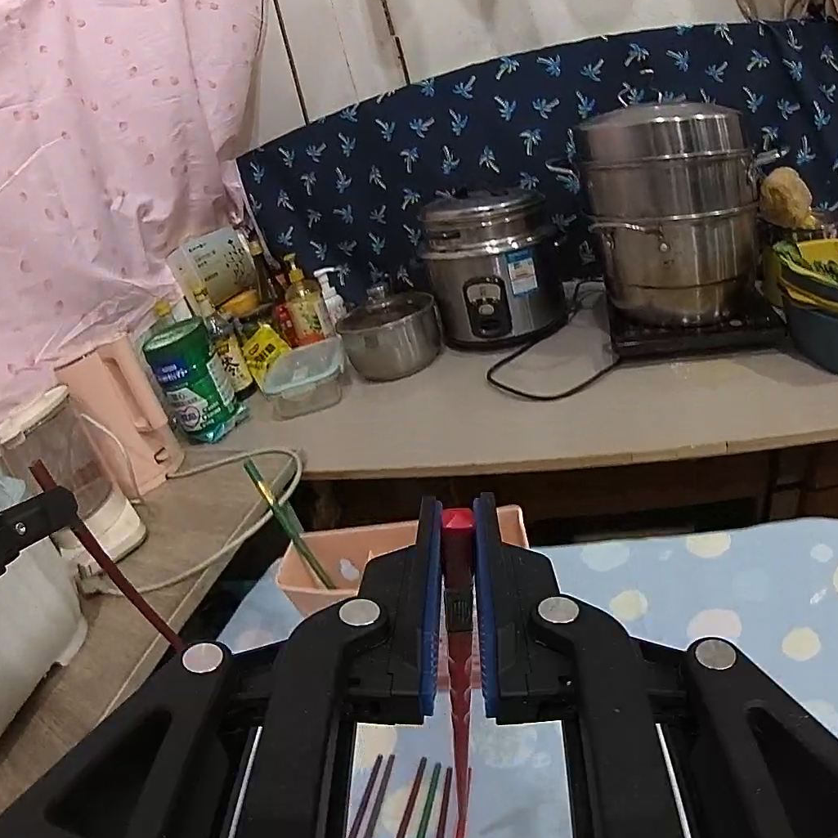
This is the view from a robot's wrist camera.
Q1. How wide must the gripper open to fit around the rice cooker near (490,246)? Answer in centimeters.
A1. 22.4 centimeters.

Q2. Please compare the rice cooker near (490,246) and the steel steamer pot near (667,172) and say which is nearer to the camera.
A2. The steel steamer pot.

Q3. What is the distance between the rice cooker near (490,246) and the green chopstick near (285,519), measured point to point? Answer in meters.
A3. 0.573 meters.

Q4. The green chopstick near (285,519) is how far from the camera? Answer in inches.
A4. 15.0 inches.

